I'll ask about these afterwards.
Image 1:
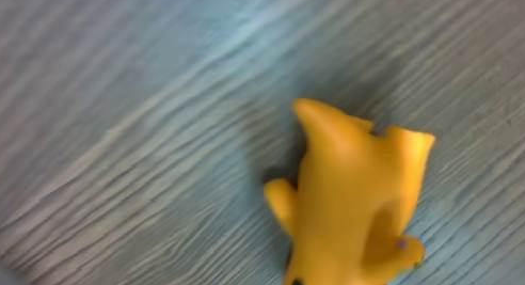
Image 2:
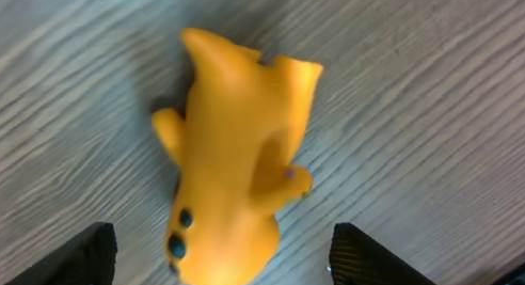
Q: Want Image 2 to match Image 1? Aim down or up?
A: up
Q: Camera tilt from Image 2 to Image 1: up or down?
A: up
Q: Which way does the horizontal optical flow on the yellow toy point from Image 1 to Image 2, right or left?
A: left
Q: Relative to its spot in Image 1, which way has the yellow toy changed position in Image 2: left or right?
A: left
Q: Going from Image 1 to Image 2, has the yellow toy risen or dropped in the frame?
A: risen
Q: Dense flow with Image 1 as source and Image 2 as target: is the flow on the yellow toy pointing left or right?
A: left
